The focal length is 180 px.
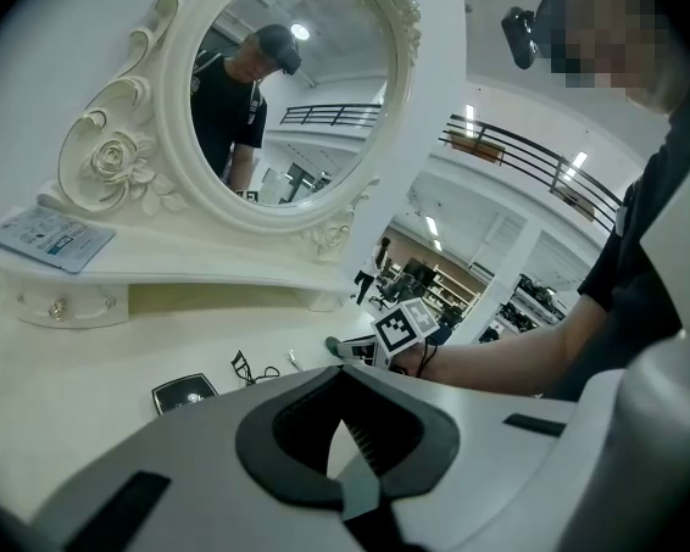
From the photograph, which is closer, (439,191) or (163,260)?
(163,260)

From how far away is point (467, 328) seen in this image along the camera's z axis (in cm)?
210.3

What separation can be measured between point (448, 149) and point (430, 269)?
2.688m

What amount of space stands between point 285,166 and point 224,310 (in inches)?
178.68

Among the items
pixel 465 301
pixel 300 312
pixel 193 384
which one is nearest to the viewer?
pixel 193 384

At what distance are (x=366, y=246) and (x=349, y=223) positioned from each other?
244 millimetres

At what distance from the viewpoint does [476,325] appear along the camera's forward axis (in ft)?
6.646

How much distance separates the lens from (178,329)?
20.7 cm

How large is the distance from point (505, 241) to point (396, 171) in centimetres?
349.3

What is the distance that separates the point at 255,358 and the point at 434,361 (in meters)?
0.282

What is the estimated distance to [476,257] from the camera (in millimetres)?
3842

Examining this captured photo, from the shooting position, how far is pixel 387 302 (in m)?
3.808

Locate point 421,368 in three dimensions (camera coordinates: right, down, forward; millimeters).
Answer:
(124, 149, 268)

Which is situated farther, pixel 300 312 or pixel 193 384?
pixel 300 312

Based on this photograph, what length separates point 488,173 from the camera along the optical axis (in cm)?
190.5

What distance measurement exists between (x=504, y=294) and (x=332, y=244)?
2.363 meters

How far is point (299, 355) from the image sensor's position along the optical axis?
317 millimetres

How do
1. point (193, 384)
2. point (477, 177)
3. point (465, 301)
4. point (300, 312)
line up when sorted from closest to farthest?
point (193, 384), point (300, 312), point (477, 177), point (465, 301)

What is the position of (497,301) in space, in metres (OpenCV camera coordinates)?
(1.855, 0.299, 1.880)

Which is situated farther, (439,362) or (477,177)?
(477,177)

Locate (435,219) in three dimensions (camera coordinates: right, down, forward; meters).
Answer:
(2.056, -1.270, 3.883)

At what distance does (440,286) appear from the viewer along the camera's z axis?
4.186 m

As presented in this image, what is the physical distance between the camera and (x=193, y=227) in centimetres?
25.8
